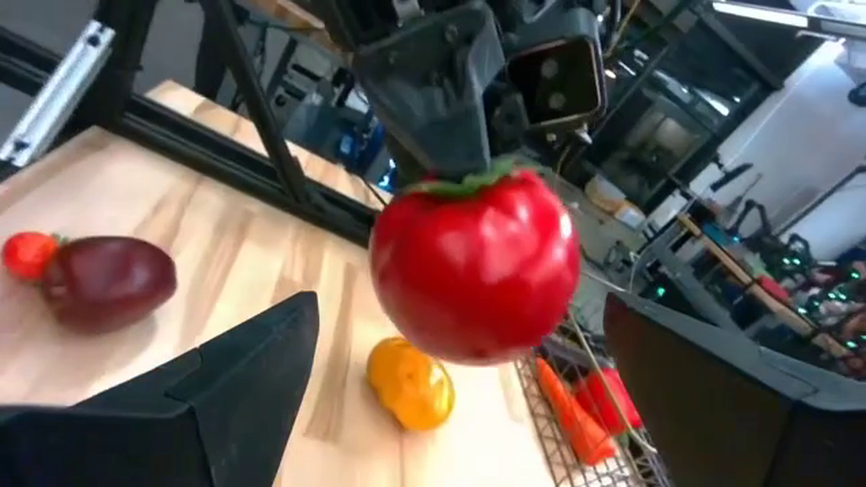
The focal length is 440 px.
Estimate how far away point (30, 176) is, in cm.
37.5
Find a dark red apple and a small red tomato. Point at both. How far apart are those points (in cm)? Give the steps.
Dark red apple: pixel (110, 279), depth ≈ 28.6 cm
Small red tomato: pixel (31, 248), depth ≈ 29.7 cm
Offset across the image ≈ 6.5 cm
Depth offset = 29.7 − 28.6 = 1.1 cm
Distance = √(offset across the image² + depth offset²) = √(6.5² + 1.1²) = 6.6 cm
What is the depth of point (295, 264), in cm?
48.5
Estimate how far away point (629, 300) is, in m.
0.098
